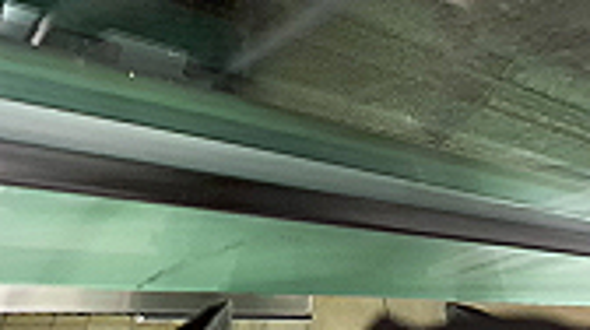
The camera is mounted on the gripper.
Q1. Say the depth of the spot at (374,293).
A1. 6.5 inches.

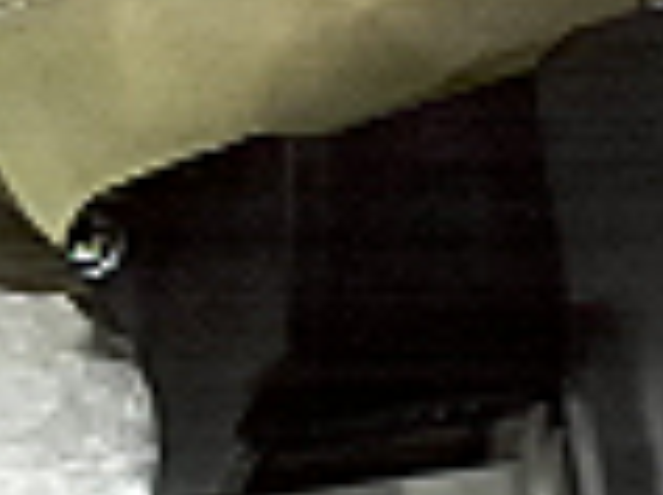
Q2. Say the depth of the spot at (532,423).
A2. 14.0 inches.

